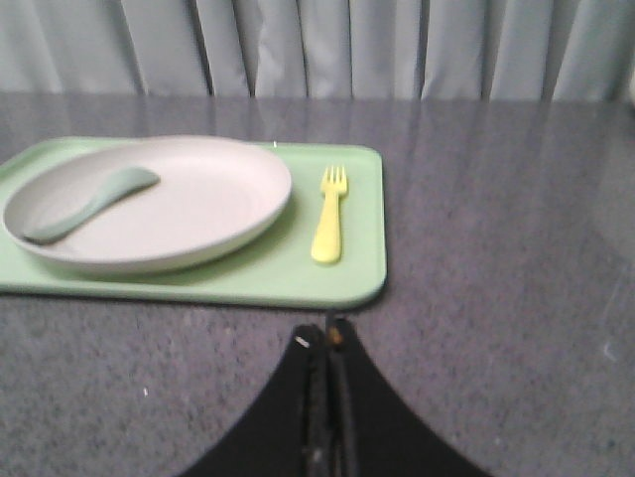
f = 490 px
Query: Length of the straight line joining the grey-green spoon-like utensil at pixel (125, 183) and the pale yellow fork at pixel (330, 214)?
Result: 19.3 cm
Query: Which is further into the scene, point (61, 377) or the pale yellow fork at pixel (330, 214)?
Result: the pale yellow fork at pixel (330, 214)
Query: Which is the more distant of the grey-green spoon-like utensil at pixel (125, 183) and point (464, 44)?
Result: point (464, 44)
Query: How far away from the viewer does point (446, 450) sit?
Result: 6.6 cm
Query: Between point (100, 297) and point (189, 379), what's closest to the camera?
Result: point (189, 379)
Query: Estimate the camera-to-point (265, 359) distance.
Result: 28.3 cm
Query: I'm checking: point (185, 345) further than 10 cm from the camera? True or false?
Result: true
